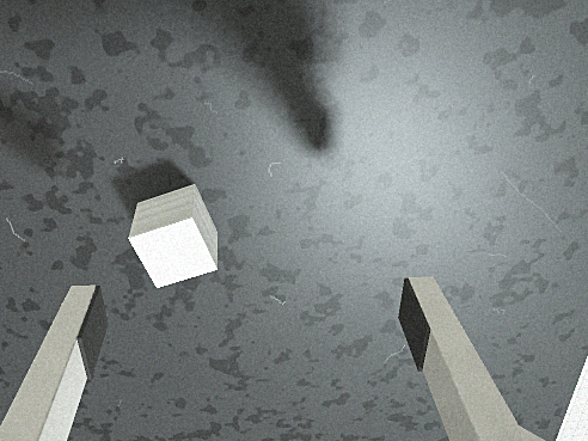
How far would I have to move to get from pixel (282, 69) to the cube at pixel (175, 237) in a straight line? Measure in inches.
About 2.5 in.
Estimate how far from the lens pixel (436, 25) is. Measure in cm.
About 16.6 cm.
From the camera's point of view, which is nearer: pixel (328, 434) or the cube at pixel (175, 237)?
The cube at pixel (175, 237).
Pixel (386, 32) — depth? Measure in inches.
About 6.5 in.
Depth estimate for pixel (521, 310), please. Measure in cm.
About 23.9 cm.
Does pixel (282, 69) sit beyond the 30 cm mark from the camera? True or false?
False.
